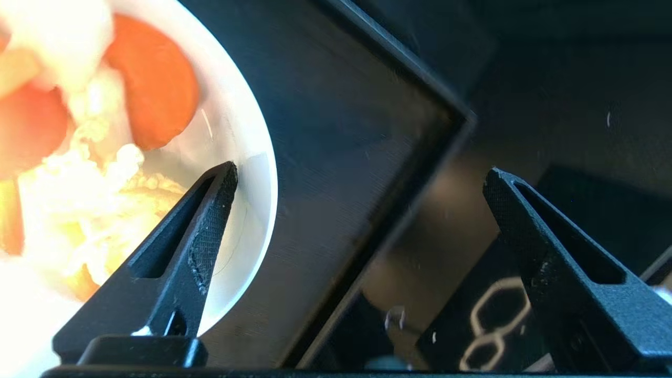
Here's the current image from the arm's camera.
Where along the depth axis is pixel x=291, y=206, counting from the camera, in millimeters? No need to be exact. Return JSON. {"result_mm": 157}
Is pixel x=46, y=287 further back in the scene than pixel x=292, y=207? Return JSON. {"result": false}
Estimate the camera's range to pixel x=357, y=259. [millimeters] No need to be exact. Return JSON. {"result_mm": 174}
